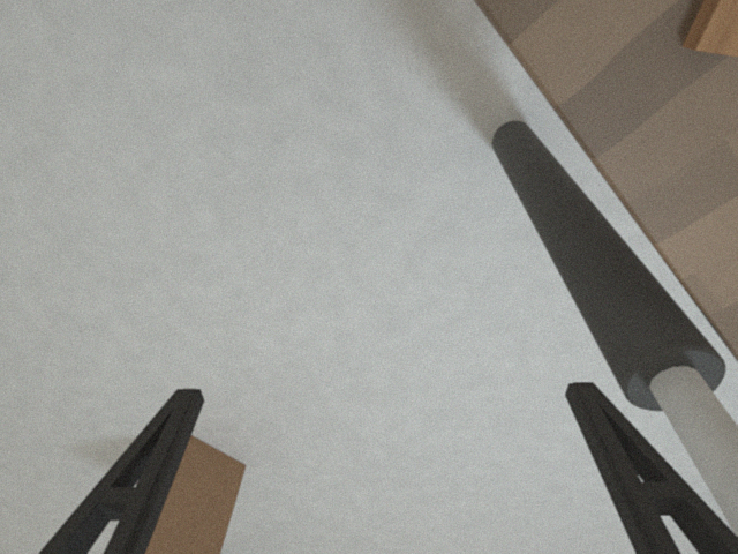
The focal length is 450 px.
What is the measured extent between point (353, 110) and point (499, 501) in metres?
1.665

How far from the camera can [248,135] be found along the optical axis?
103.1 cm

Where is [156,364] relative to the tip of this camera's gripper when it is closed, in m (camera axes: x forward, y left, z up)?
(1.364, 0.706, -0.258)

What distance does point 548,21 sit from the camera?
0.916 feet

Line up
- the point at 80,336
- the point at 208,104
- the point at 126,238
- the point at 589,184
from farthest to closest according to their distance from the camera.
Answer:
the point at 80,336
the point at 126,238
the point at 589,184
the point at 208,104

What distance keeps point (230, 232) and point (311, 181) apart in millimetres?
270

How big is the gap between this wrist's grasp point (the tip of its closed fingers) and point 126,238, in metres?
1.278

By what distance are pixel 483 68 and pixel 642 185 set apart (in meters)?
0.694

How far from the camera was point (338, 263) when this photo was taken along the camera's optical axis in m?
1.221

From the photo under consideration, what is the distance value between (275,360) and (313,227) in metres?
0.513

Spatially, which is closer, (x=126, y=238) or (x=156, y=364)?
(x=126, y=238)

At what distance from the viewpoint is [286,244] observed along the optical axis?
3.913 ft

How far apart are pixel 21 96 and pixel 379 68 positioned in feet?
2.640

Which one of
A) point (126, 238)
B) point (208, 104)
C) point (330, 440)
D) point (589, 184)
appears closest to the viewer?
point (208, 104)

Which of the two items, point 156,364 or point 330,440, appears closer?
point 156,364

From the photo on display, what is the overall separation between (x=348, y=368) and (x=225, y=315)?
42.1 centimetres

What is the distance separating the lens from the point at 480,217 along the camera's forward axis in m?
1.122

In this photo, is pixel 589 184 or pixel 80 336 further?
pixel 80 336

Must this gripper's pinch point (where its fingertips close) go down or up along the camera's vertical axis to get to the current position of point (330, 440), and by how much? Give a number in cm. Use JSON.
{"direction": "down", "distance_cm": 57.9}

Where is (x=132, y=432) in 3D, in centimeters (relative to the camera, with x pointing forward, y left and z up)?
(170.1, 89.9, -58.9)

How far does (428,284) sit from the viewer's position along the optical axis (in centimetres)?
124.7

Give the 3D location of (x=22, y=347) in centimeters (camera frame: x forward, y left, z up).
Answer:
(146.6, 113.3, -23.2)

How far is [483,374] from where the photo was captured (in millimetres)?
1438

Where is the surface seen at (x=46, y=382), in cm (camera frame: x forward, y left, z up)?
(156.0, 112.1, -36.7)

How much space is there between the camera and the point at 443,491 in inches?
72.18

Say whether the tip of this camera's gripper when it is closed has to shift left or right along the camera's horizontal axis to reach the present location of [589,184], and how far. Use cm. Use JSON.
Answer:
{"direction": "right", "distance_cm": 51.8}

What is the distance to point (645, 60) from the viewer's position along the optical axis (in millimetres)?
289
